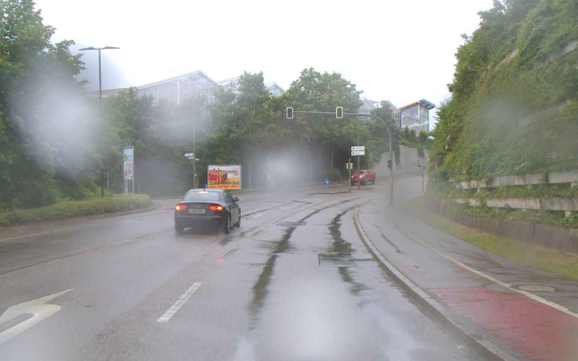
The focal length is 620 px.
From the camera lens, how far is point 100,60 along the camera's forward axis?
3164 centimetres

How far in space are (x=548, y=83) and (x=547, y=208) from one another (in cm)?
416

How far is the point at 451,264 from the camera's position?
11.8m

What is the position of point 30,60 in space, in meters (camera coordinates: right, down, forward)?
(-9.05, -4.01, 21.53)

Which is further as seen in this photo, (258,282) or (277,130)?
(277,130)

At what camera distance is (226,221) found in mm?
19096

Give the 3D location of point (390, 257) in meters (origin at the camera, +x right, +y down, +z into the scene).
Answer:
(2.09, 1.52, 12.71)

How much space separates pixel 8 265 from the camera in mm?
11447

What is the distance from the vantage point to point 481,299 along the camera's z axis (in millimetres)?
8116

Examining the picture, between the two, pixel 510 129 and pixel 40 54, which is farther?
pixel 40 54

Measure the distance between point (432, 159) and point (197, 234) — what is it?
2283 cm

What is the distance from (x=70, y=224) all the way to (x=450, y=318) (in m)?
18.8

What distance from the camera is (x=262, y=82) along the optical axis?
69.7m

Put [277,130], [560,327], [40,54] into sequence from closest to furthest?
[560,327]
[40,54]
[277,130]

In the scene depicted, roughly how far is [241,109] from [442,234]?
51.5m

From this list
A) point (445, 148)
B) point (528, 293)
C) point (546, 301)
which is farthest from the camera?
point (445, 148)

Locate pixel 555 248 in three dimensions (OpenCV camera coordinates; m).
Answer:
(5.71, 1.39, 13.28)

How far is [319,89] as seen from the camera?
7932cm

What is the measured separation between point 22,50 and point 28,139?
2963 millimetres

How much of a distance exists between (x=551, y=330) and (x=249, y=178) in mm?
64801

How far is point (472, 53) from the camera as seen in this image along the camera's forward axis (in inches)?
1361

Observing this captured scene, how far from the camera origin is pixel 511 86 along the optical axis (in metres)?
18.2
